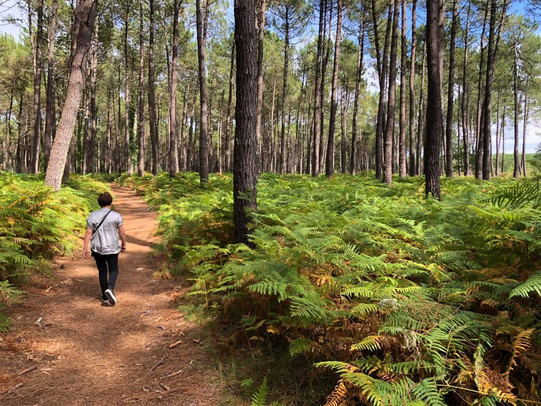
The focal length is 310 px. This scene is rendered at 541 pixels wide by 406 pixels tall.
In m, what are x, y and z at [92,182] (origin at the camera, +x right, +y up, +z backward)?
(-8.60, 1.00, -14.87)

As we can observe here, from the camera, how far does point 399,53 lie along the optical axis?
26016mm

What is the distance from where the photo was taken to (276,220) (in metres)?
5.28

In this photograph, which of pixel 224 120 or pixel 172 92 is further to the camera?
pixel 224 120

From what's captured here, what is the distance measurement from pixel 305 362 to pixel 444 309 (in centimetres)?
129

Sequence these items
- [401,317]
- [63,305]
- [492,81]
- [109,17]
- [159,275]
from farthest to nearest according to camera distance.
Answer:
[109,17] → [492,81] → [159,275] → [63,305] → [401,317]

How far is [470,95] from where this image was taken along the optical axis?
34000mm

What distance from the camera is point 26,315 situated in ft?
13.4

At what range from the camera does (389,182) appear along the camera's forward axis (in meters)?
12.2

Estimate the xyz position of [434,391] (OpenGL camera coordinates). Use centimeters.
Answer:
(108, -123, -202)

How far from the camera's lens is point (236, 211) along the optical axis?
518 cm

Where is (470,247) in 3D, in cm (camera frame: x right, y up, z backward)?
(216, -48, -333)

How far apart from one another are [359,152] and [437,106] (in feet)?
191

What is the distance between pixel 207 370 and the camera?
3092 millimetres

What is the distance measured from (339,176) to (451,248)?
1455cm

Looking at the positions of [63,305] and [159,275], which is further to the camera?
[159,275]

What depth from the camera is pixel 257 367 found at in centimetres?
295

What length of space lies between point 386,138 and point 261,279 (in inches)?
415

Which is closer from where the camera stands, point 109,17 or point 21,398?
point 21,398

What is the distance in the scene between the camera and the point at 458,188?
32.0ft

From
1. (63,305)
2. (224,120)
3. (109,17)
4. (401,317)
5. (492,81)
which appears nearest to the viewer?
(401,317)

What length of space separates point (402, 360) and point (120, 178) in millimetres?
24193

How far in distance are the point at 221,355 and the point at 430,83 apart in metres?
8.62
